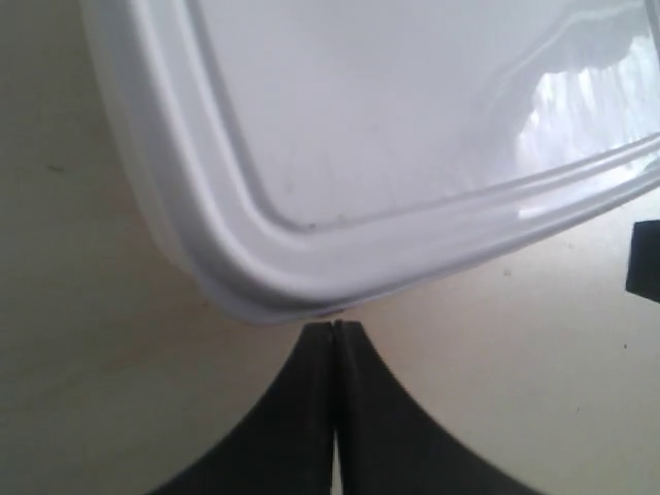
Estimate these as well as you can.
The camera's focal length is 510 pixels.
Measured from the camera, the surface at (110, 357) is fourteen centimetres away.
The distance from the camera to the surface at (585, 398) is twenty-three centimetres.
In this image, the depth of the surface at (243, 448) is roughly seven centimetres.
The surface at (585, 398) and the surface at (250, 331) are sixteen centimetres apart.
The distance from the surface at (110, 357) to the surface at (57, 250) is three centimetres.
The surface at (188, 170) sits nine centimetres from the camera.
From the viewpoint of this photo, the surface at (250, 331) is sixteen centimetres away.
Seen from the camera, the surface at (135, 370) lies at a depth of fourteen centimetres.
